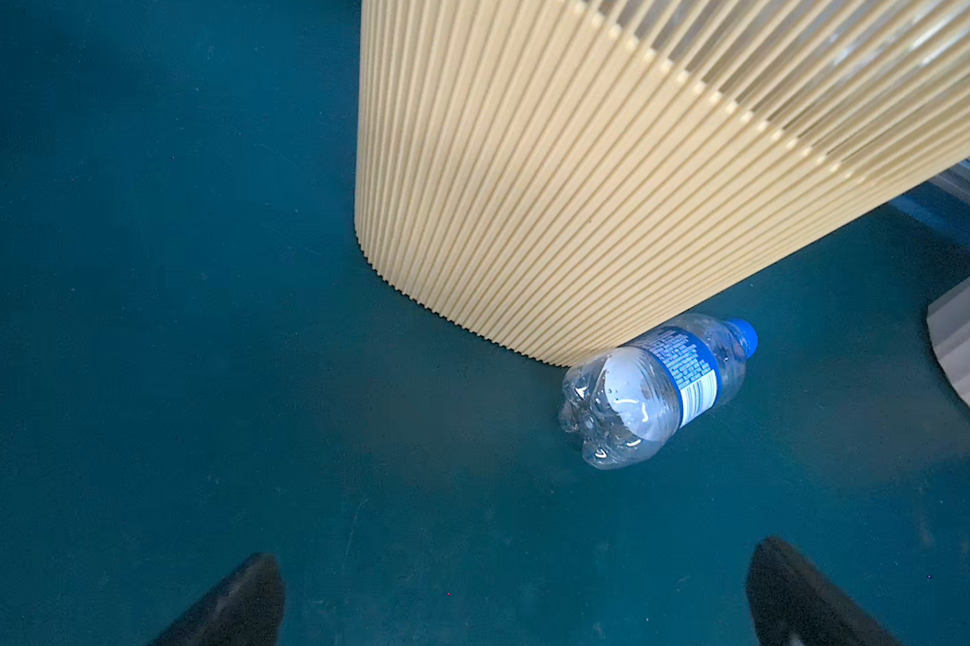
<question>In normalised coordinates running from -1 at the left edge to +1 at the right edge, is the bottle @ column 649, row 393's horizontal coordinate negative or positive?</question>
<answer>Positive</answer>
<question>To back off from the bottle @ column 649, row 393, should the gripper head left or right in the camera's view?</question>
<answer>Left</answer>
